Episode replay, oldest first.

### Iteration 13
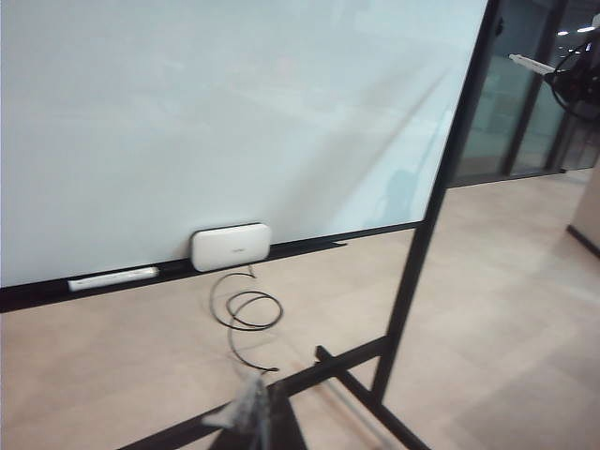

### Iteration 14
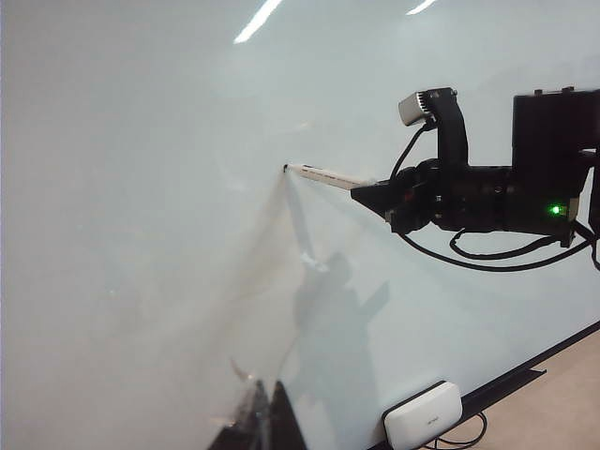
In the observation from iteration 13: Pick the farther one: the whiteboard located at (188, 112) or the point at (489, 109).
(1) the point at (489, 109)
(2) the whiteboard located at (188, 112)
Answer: (1)
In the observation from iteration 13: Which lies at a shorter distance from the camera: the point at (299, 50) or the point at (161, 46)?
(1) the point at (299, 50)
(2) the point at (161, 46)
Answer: (2)
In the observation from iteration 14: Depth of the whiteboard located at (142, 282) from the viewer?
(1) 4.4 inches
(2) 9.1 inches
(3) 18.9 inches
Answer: (3)
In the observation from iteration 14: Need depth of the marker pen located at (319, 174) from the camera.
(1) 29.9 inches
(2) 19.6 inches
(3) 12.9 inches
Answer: (2)
